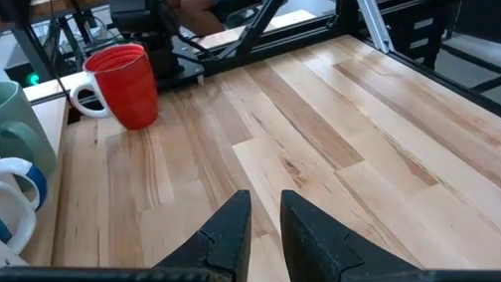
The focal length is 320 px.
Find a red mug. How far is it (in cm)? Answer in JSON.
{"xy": [116, 68], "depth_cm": 46.2}
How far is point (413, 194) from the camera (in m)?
0.327
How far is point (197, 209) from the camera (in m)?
0.353
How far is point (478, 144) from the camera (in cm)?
36.3
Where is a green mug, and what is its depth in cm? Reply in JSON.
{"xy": [24, 144], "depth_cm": 30.5}
